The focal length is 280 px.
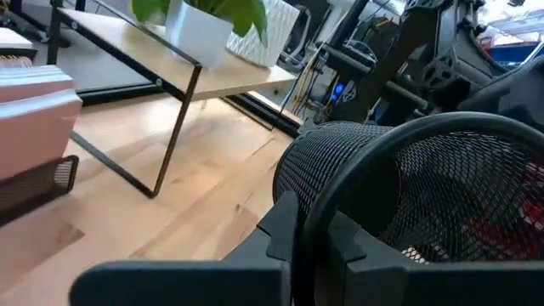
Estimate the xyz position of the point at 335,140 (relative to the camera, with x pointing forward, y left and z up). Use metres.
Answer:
(0.137, -0.030, 0.007)

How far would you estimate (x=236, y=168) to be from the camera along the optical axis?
1.603ft

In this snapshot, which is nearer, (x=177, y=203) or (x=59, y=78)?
(x=59, y=78)

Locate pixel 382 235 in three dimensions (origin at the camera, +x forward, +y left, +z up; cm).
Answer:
(16.3, -6.4, -4.7)

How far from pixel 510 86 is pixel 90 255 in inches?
15.96

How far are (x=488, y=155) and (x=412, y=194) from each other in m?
0.05

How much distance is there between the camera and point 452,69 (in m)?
0.32

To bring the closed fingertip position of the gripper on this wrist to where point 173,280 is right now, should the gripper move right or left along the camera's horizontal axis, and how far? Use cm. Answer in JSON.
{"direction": "left", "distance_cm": 2.3}

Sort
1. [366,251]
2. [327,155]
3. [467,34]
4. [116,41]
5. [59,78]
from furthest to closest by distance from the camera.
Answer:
[467,34] > [116,41] > [59,78] > [327,155] > [366,251]

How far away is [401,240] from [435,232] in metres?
0.02

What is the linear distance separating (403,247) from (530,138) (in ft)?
0.29

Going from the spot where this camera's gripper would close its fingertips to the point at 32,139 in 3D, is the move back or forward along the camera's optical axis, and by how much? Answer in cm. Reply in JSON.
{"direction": "forward", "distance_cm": 10.2}

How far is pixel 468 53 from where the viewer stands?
363 mm

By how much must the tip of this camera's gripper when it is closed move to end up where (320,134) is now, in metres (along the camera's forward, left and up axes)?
(0.051, -0.016, 0.031)

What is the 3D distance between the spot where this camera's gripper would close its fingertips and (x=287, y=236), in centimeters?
4.2

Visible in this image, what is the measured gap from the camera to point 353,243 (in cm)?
6.5

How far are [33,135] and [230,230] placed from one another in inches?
9.03

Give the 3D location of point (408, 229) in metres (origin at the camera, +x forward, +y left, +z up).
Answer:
(0.155, -0.076, -0.042)

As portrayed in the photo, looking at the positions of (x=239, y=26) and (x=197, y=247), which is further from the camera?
(x=239, y=26)

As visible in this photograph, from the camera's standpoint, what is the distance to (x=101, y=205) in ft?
1.00

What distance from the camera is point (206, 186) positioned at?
412 millimetres

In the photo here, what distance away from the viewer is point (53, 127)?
22.1 centimetres

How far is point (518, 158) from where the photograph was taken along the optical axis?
10.8 centimetres

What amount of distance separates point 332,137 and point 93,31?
1.038ft

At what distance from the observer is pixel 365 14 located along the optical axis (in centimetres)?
106.8

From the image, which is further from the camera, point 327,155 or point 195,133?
point 195,133

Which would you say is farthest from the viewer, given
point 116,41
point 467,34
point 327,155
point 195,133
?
point 195,133
